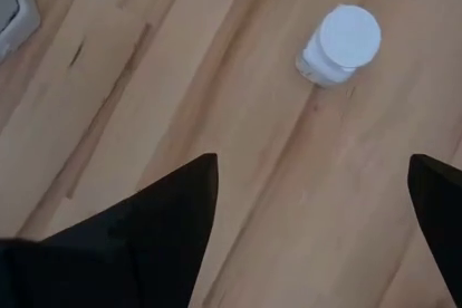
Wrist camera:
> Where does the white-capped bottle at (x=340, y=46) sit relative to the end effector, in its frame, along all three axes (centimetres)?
2.4 centimetres to the right, 1.6 centimetres up, 12.9 centimetres forward
